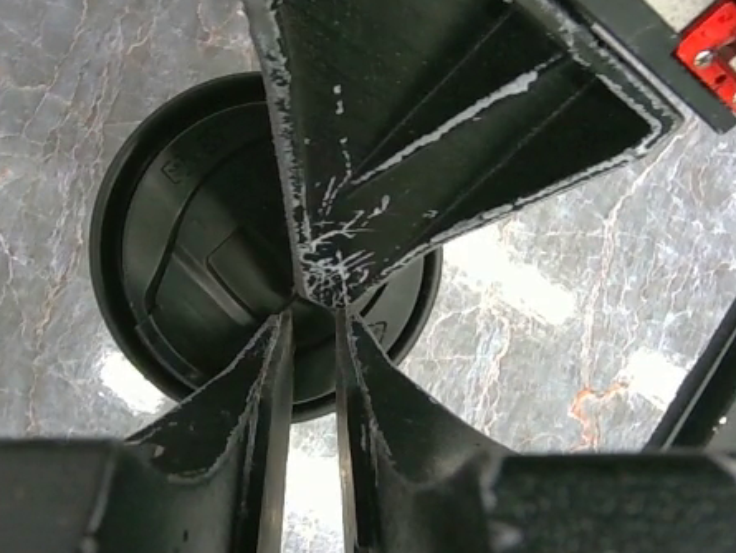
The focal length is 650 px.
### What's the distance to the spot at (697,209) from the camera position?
11.8 in

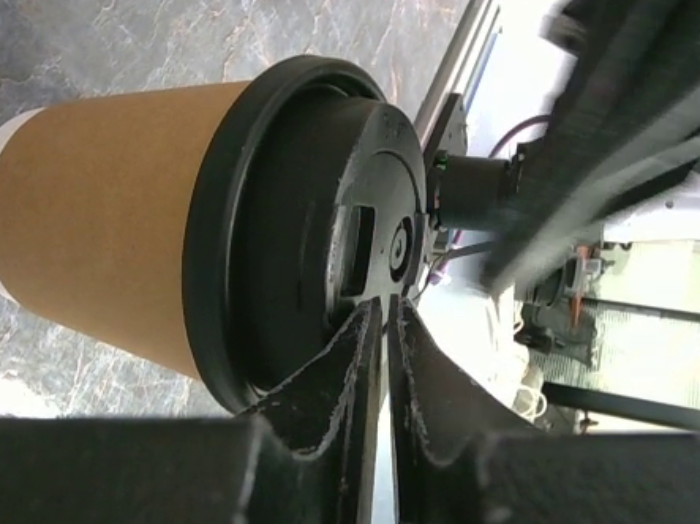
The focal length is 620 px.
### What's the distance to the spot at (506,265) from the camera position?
6.2 in

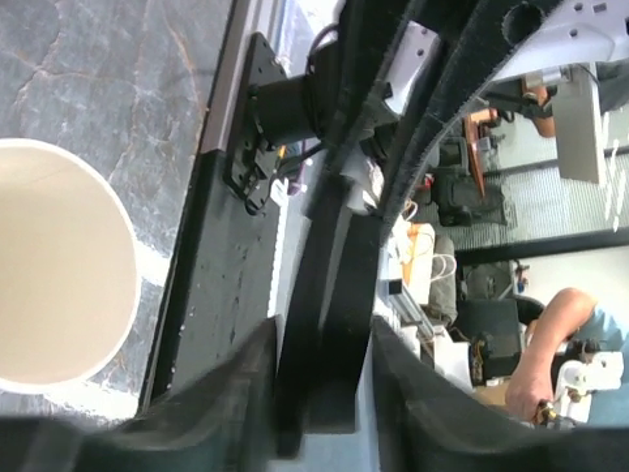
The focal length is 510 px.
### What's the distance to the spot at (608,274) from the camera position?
152.7 in

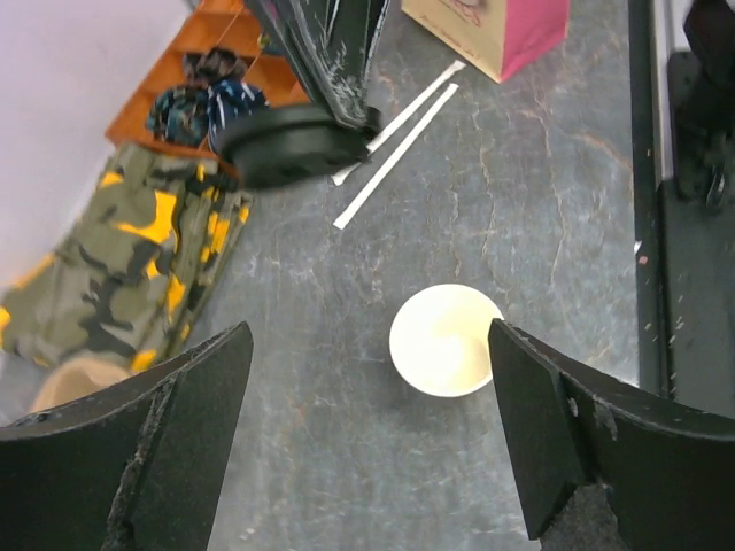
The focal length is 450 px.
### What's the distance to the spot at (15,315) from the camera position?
20.7 in

